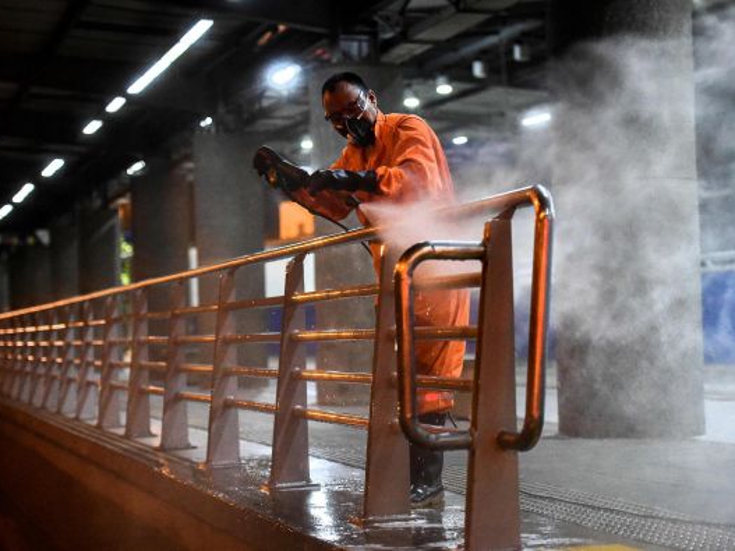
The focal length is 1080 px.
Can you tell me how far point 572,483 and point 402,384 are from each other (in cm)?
275

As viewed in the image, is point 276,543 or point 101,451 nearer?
point 276,543

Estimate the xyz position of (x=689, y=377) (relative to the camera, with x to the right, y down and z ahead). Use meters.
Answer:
(2.35, 0.74, 7.88)

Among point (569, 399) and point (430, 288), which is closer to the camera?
point (430, 288)

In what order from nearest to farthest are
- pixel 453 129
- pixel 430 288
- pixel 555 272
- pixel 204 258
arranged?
1. pixel 430 288
2. pixel 555 272
3. pixel 204 258
4. pixel 453 129

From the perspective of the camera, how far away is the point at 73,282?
35.1 metres

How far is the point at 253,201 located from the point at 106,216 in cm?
1185

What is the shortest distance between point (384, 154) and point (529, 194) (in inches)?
50.5

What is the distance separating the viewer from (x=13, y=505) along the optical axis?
7.05 metres

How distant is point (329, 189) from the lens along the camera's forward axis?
4.07 m

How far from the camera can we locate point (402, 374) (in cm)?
322

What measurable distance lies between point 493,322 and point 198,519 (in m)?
2.33

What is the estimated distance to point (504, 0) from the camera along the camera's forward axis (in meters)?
13.5

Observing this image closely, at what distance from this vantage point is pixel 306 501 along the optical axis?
4497 mm

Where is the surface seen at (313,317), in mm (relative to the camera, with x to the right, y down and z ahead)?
(-927, 713, 18439)

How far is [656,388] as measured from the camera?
7.80 metres

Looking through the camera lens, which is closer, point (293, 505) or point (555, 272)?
point (293, 505)

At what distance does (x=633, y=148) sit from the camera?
7914mm

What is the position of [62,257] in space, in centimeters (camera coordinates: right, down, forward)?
(-998, -59, 3536)

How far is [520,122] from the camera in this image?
2321 cm

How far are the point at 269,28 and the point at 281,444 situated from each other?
11.7m

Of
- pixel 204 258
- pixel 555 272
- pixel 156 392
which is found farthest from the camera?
pixel 204 258

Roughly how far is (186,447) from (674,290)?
3692mm
